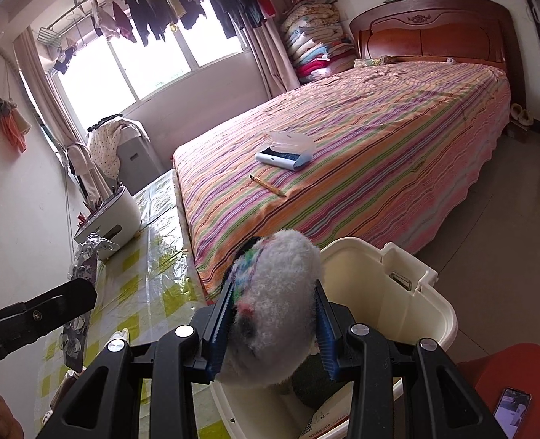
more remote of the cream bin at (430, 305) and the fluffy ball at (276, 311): The cream bin
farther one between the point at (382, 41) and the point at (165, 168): The point at (165, 168)
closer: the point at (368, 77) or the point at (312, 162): The point at (312, 162)
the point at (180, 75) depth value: 2.274 m
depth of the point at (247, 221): 0.388 m
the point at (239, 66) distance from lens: 2.459 m
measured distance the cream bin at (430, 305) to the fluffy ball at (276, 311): 0.169 m
